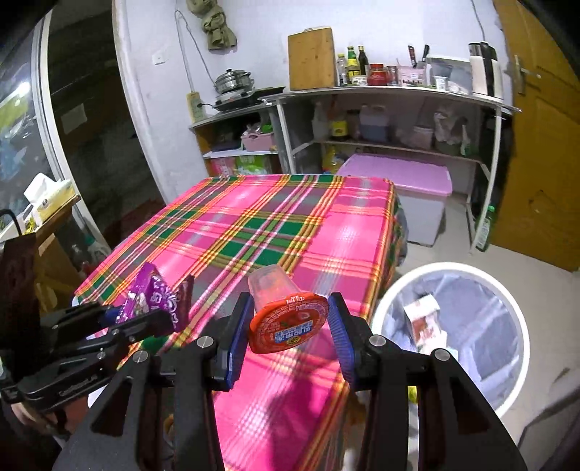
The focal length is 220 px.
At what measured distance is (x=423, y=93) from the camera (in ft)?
1.973

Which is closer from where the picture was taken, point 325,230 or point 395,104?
point 325,230

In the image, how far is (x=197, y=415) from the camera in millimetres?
42

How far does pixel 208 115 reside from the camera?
1.364 metres

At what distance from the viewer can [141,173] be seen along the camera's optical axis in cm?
278.5

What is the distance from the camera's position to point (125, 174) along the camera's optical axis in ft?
8.441

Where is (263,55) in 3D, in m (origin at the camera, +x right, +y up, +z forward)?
(-0.182, 1.344, 1.167)

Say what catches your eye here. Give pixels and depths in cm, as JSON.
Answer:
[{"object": "white bin", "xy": [450, 326], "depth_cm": 28.7}, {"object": "jelly cup", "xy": [286, 319], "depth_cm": 10.3}]

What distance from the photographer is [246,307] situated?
103 mm

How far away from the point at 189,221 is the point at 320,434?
1.577 feet

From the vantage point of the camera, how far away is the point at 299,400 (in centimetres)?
16.4

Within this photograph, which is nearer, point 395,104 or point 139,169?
point 395,104

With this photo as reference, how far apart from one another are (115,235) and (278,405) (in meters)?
2.436

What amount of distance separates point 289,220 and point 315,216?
0.046 meters

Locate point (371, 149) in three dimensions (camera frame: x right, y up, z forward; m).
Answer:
(0.486, 0.559, 1.172)

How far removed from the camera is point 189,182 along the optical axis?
1.447 metres

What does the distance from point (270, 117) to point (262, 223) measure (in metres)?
0.833

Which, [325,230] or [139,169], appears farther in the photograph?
[139,169]
